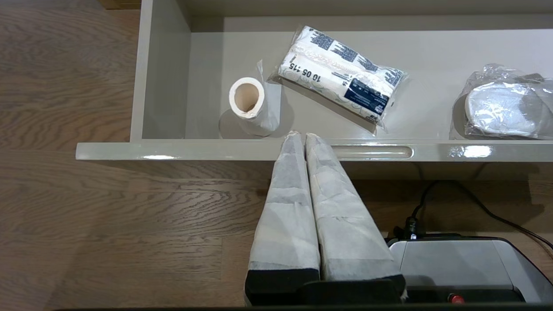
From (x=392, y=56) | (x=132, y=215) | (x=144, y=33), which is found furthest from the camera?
(x=132, y=215)

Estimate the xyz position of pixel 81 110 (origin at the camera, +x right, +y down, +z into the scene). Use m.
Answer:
(-0.639, -0.149, 0.950)

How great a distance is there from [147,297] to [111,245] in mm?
192

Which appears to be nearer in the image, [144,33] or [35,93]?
[144,33]

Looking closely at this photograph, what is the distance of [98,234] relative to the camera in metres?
0.885

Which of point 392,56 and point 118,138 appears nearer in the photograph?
point 392,56

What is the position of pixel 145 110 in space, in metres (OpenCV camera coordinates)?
(-0.163, -0.056, 0.361)

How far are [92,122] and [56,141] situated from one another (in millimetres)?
134

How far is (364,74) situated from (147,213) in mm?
743

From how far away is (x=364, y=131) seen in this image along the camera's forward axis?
497mm

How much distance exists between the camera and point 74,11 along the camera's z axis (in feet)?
3.327

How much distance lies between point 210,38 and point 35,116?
799 millimetres

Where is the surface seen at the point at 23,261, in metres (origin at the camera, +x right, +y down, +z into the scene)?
(-0.788, 0.330, 0.898)

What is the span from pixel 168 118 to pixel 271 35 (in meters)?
0.246

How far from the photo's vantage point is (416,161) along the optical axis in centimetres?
28.4

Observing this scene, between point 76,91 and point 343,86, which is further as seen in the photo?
point 76,91

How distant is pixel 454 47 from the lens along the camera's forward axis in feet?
1.684

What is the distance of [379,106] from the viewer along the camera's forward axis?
46.2cm

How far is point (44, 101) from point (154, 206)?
1.730 feet

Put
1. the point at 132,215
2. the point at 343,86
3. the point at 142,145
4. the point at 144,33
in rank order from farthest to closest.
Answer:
the point at 132,215
the point at 343,86
the point at 144,33
the point at 142,145

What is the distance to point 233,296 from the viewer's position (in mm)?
830

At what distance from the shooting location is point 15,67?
98.9 centimetres

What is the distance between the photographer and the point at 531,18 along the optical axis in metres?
0.516
